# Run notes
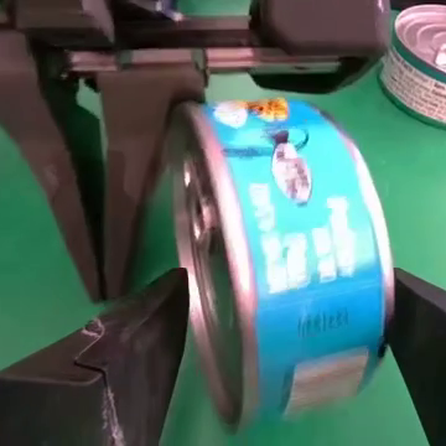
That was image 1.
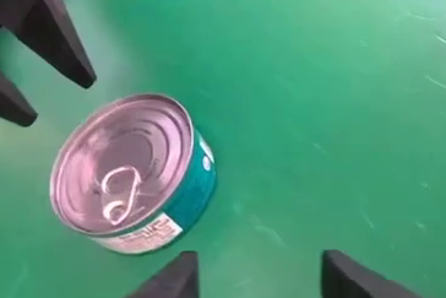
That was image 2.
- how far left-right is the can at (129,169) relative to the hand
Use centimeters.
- Around 6.2 cm to the left.
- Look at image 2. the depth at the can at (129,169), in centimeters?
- The depth is 20.1 cm.
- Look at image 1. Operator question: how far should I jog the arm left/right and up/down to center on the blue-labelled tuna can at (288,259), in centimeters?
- Slide 0.4 cm to the left and 2.2 cm up.
